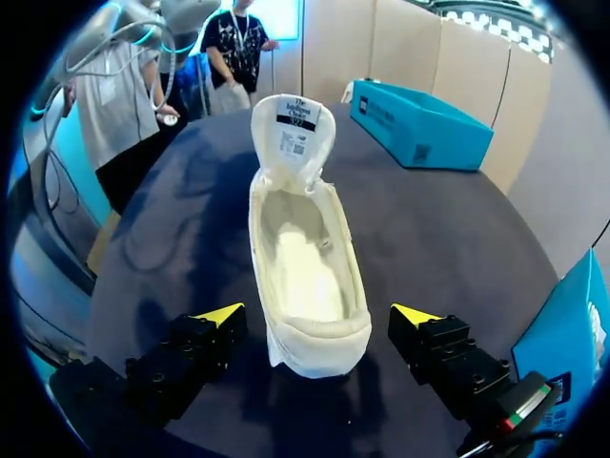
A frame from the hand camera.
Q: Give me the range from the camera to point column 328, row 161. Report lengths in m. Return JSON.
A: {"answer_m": 0.39}
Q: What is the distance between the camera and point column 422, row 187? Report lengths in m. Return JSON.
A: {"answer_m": 0.35}
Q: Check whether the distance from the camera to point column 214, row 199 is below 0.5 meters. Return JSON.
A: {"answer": true}
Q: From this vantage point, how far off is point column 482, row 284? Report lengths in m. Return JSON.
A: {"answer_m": 0.22}
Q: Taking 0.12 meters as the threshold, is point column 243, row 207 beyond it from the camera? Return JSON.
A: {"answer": true}
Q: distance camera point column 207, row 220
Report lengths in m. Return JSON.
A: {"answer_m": 0.28}
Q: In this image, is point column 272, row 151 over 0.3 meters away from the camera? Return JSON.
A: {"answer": false}
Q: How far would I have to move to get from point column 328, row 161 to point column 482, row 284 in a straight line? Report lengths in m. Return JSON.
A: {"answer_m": 0.36}
